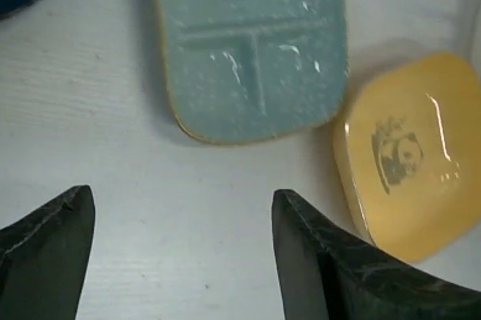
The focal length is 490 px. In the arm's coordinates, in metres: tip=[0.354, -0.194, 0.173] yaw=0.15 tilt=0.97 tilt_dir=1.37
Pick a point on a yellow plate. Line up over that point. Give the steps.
Yellow plate: at (414, 146)
Going straight down, the gripper lands at: (76, 173)
Gap right in the picture ≈ 0.267 m
Gap up in the picture ≈ 0.016 m
Picture right, in the arm's axes = (cos(yaw), sin(yaw)) = (cos(0.15), sin(0.15)) = (0.989, 0.149)
Picture up, in the arm's axes = (-sin(yaw), cos(yaw)) = (-0.149, 0.989)
Move = gap right · picture right + gap up · picture up = 0.267 · (0.989, 0.149) + 0.016 · (-0.149, 0.989) = (0.262, 0.056) m
Target = tip + move = (0.354, -0.194) + (0.262, 0.056) = (0.616, -0.138) m
Length of the move = √(0.262² + 0.056²) = 0.268 m
Lined up to begin with (within 0.02 m)? 0.268 ≥ 0.02, so no
